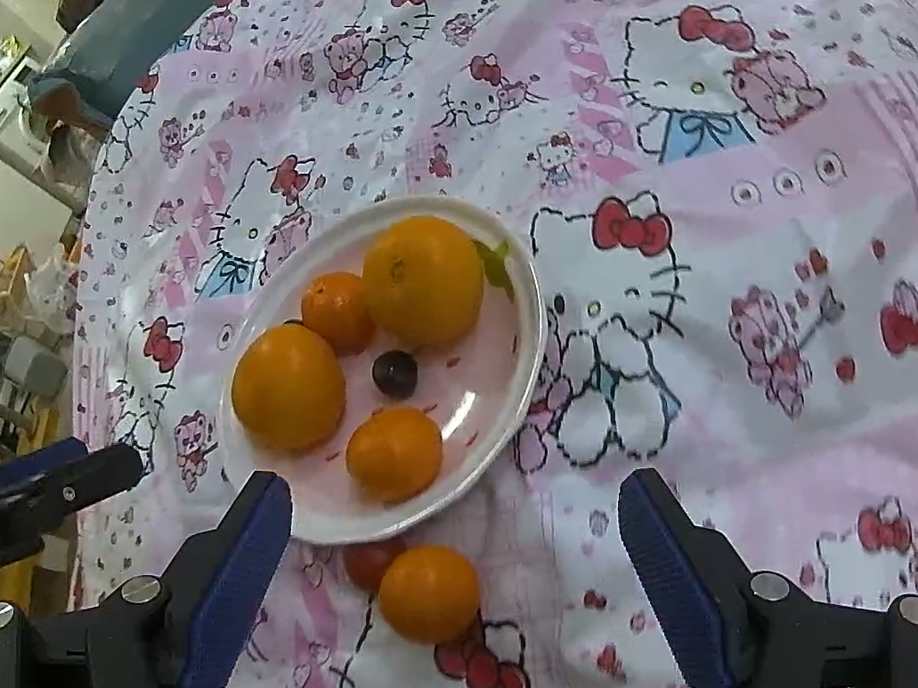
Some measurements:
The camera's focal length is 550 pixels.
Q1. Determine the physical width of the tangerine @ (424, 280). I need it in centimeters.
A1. 5.9 centimeters.

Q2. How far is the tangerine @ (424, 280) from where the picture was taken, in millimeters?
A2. 251 millimeters.

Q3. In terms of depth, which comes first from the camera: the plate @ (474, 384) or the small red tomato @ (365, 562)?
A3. The small red tomato.

